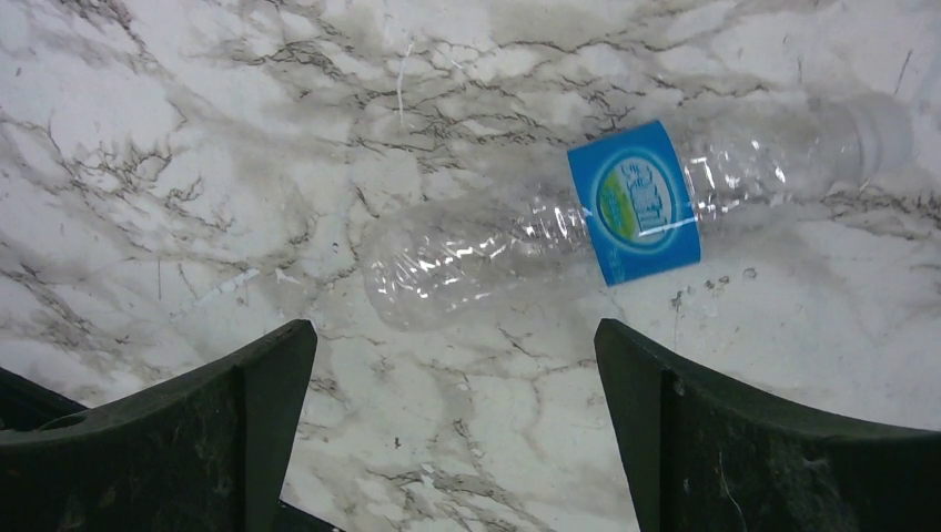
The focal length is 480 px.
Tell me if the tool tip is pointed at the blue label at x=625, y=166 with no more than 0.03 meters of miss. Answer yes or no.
no

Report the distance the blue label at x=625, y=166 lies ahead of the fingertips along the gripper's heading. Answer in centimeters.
6.2

